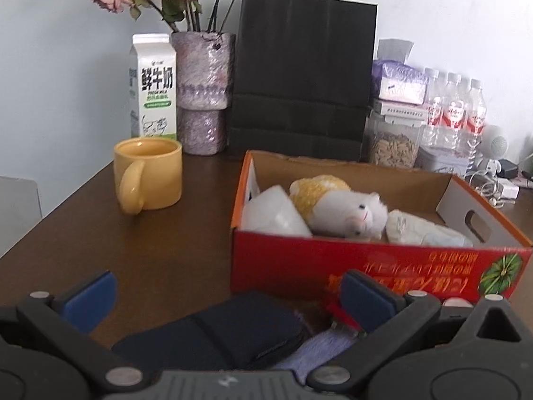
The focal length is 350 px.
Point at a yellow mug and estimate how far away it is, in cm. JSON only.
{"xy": [148, 163], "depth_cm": 43.9}
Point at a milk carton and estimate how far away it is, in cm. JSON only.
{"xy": [153, 54], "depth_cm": 57.7}
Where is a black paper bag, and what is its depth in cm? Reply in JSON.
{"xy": [300, 99], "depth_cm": 62.9}
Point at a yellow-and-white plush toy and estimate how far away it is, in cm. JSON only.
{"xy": [329, 206], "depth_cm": 36.4}
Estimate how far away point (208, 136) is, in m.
0.686
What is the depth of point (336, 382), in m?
0.057
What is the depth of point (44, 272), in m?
0.326
